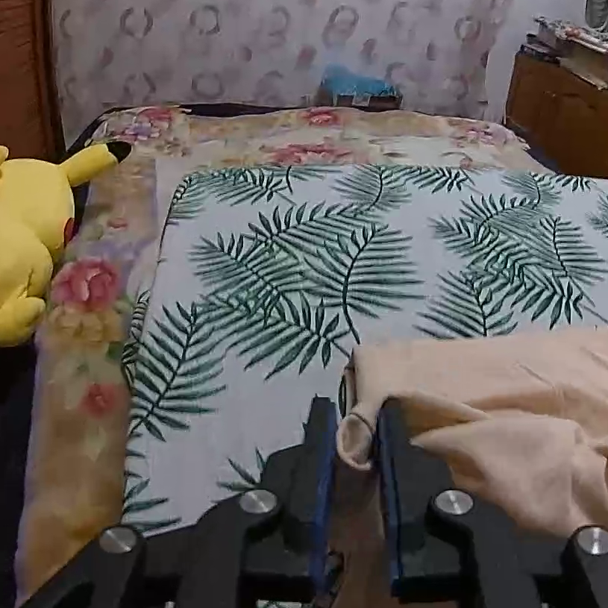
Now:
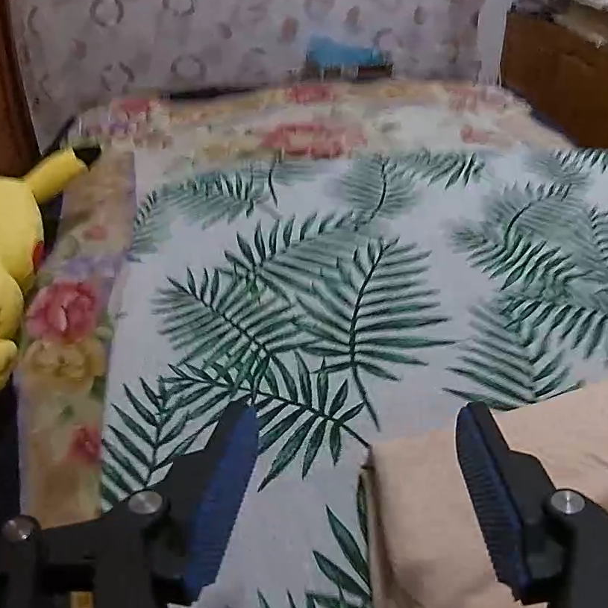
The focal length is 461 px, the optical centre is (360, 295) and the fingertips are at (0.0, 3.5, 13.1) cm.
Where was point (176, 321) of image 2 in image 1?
[207, 267]
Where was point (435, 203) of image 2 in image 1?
[421, 203]
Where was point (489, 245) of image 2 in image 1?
[463, 235]
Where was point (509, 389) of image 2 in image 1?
[465, 332]
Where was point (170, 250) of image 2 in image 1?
[203, 218]
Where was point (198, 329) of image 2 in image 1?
[224, 273]
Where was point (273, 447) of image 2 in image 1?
[278, 353]
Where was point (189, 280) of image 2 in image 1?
[219, 240]
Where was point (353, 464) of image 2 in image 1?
[339, 367]
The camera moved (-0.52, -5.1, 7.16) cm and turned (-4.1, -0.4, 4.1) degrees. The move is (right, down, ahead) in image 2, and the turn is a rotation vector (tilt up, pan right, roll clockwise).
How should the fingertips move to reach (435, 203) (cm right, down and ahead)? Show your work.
Match in image 1: (421, 203)
Lens distortion: small
Without the rotation = (421, 203) rotated by (4.1, 0.4, -4.1) degrees = (417, 164)
Parallax in y = 164 - 203 = -39 px
Pixels from centre = 164 - 295 = -131 px
Depth = (focal length * move down - pixels from centre * move ahead) / parallax = (461 * (-5.1) - (-131) * 7.16) / (-39) = (-2351.1 - (-937.96)) / (-39) = -1413.14 / (-39) = 36.2 cm
Right of the camera ≈ 6.0 cm
Down from the camera ≈ -7.4 cm
From the fingertips = (right, down, depth) - fingertips = (6.0, -7.4, 36.2) - (0.0, 3.5, 13.1) = (6.0, -10.9, 23.1) cm
Between the fingers? no
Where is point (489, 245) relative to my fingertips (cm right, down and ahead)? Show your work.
Match in image 1: (463, 235)
Lens distortion: small
Without the rotation = (463, 235) rotated by (4.1, 0.4, -4.1) degrees = (462, 194)
Parallax in y = 194 - 245 = -51 px
Pixels from centre = 194 - 295 = -101 px
Depth = (focal length * move down - pixels from centre * move ahead) / parallax = (461 * (-5.1) - (-101) * 7.16) / (-51) = (-2351.1 - (-723.16)) / (-51) = -1627.94 / (-51) = 31.9 cm
Right of the camera ≈ 9.3 cm
Down from the camera ≈ -3.6 cm
From the fingertips = (right, down, depth) - fingertips = (9.3, -3.6, 31.9) - (0.0, 3.5, 13.1) = (9.3, -7.1, 18.8) cm
Between the fingers? no
